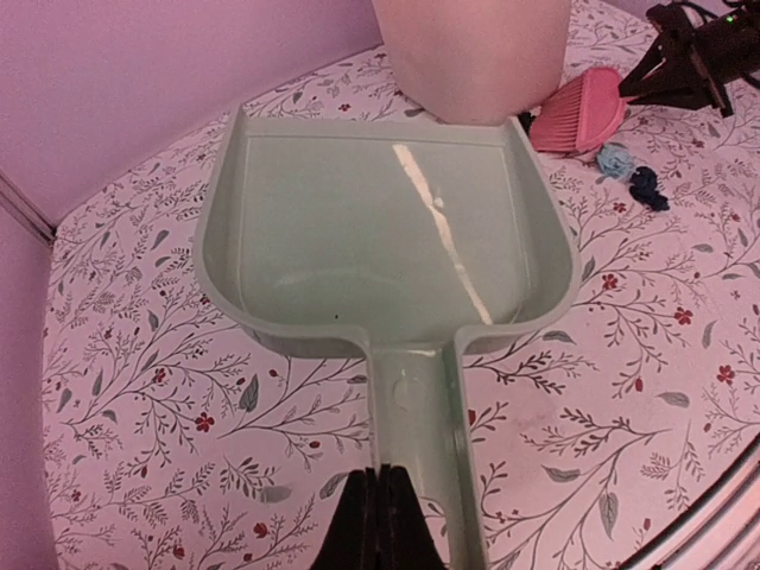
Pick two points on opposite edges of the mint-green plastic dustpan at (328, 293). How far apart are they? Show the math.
Actual span ≈ 10.1 cm
Edge pixels: (195, 250), (497, 348)
Span in the image = √((497 − 195)² + (348 − 250)²) = 318 px
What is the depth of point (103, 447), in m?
0.31
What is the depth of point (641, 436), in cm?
23.4
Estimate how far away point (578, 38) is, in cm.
51.6
